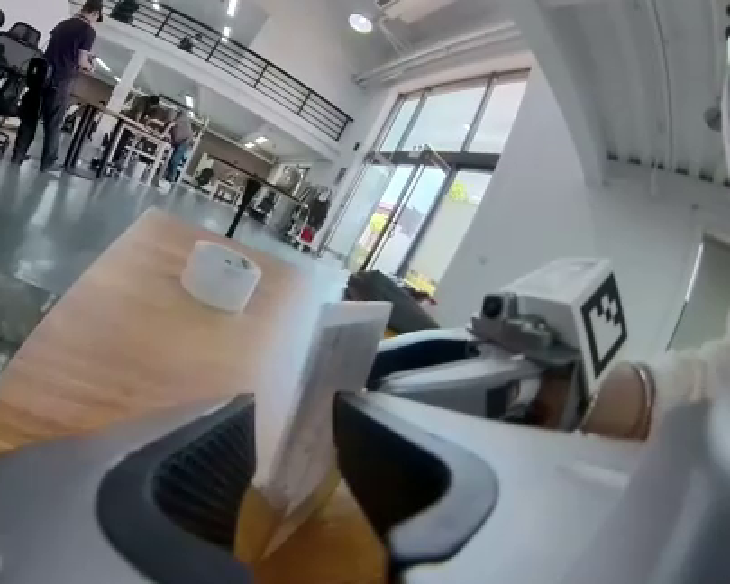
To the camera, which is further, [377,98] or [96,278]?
[377,98]

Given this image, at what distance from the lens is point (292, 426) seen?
10.4 cm

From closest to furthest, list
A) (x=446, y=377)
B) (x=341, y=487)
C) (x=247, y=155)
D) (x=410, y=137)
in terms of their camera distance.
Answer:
1. (x=446, y=377)
2. (x=341, y=487)
3. (x=410, y=137)
4. (x=247, y=155)

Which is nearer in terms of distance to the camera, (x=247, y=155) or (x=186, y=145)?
(x=186, y=145)

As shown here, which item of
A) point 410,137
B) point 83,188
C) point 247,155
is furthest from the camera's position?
point 247,155

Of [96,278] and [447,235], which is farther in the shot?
[447,235]

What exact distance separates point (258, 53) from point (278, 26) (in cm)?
81.8

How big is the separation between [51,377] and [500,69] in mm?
5896

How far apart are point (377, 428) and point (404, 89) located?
700.6 cm

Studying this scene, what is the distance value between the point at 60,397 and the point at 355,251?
5.203 m

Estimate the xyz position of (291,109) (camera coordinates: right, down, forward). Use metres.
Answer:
(-1.525, -4.260, 5.330)

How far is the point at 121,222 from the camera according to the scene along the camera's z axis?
1.561 meters

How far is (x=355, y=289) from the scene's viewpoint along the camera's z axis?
0.892 meters

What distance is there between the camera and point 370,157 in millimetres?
5242

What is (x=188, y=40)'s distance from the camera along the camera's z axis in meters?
3.520

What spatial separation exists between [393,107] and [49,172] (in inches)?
257.38

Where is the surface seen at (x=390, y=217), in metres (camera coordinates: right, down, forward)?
(0.404, -1.116, 4.096)

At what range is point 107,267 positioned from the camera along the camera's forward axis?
237 millimetres

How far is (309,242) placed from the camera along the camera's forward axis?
5.448 metres

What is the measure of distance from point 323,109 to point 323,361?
286.46 inches

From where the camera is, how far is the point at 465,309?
10.752 feet

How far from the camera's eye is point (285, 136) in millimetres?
5719

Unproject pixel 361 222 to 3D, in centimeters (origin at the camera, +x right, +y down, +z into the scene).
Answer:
(-4.2, -137.9, 539.6)
